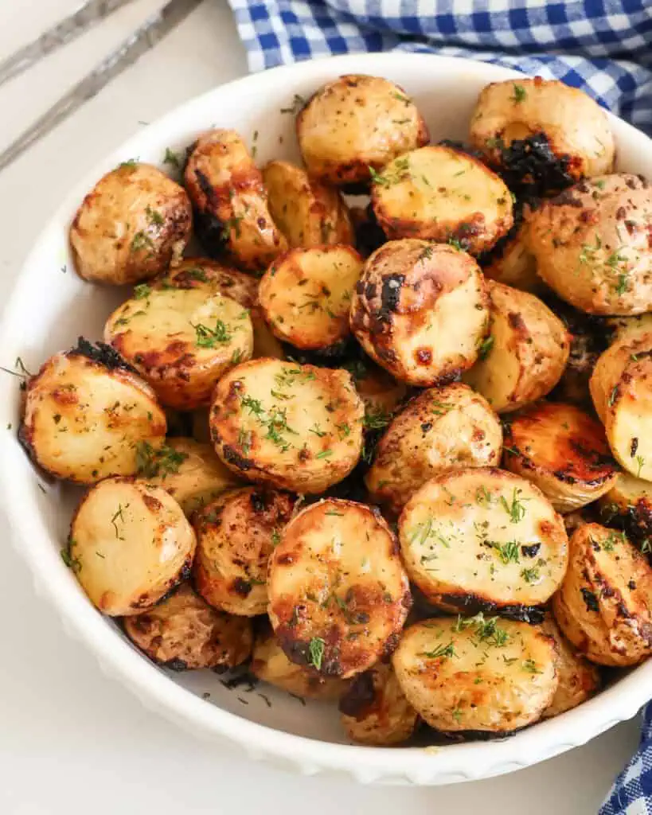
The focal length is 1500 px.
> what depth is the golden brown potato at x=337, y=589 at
The camera is 0.409 m from the golden brown potato at x=337, y=589.
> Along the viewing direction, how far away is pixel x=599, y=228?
Pixel x=599, y=228 sits about 0.448 m away.
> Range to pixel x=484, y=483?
The camera is 0.415 m from pixel x=484, y=483.
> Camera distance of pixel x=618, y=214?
It's 0.448 m away.
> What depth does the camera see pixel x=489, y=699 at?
Roughly 0.400 m from the viewpoint.
